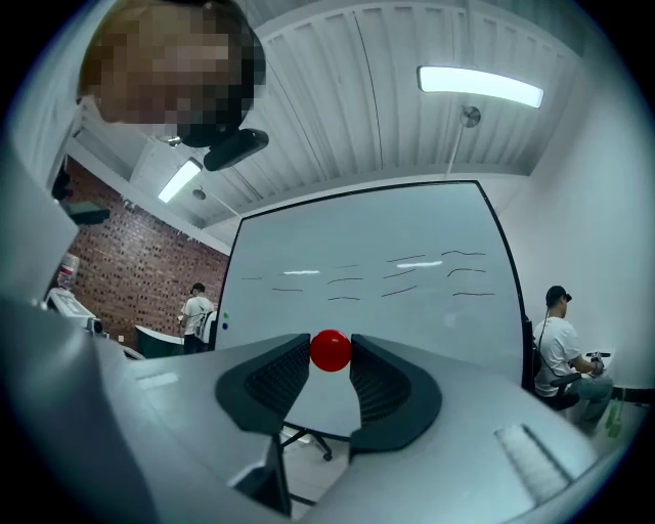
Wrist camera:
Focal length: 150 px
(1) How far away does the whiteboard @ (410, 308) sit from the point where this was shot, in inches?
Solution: 16.4 in
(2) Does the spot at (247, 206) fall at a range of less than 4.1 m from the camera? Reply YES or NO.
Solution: YES
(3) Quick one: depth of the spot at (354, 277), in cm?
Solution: 50.6 cm
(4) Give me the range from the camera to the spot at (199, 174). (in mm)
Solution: 1715 mm
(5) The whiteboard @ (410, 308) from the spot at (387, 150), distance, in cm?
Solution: 181.1 cm
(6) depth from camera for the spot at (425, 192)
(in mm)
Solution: 539 mm
